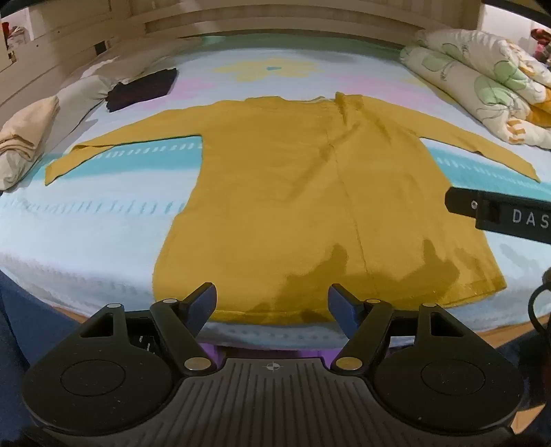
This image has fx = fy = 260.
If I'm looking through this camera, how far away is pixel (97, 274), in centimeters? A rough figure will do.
~23 cm

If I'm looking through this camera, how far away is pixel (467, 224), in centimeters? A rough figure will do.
~26 cm

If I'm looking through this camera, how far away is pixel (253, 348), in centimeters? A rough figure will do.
~23 cm

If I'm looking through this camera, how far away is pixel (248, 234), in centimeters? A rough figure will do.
~26 cm

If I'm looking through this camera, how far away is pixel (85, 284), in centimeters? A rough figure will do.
~24 cm

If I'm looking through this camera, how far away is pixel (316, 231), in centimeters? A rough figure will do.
~26 cm

